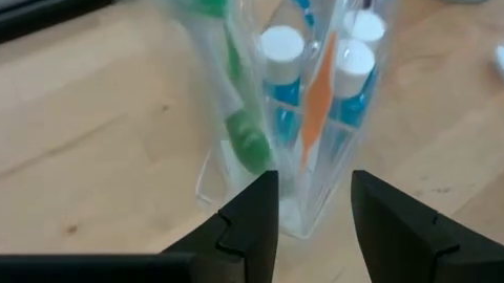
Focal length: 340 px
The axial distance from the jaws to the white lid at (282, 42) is 69 mm.
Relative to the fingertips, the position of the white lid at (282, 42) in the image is higher.
